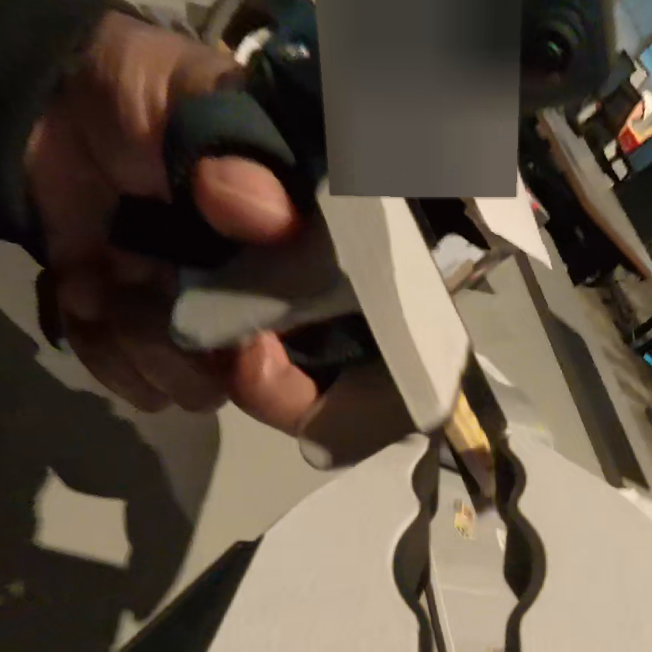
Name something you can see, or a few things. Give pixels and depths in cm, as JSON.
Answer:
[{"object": "plate", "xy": [467, 441], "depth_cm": 13.0}]

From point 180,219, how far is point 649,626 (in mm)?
142

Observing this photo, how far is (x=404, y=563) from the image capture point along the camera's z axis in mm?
87

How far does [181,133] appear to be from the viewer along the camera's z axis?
15.9cm

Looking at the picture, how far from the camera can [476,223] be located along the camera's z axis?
526 millimetres

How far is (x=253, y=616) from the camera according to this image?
3.09 inches

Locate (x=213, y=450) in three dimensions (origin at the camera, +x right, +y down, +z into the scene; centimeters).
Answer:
(-4.7, 5.9, 29.0)

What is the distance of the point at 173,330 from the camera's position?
15.5 cm

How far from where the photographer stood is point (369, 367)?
0.195 meters

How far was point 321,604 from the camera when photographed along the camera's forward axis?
79 millimetres

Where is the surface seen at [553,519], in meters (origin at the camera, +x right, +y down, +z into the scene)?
(0.036, 0.030, 0.090)

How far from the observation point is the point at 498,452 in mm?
114
